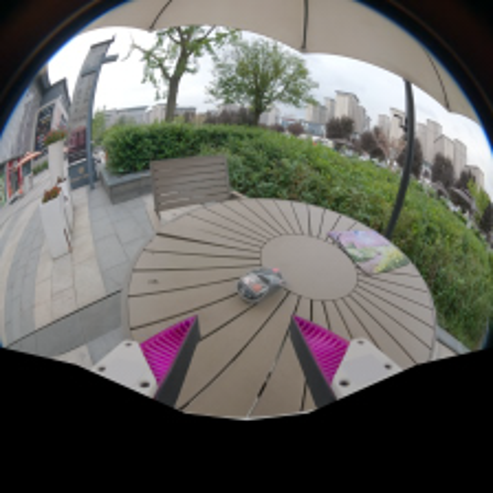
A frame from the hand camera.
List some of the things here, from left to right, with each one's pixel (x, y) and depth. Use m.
- brown slatted chair: [194, 179]; 1.090 m
- clear plastic package: [256, 285]; 0.339 m
- colorful placemat: [375, 254]; 0.500 m

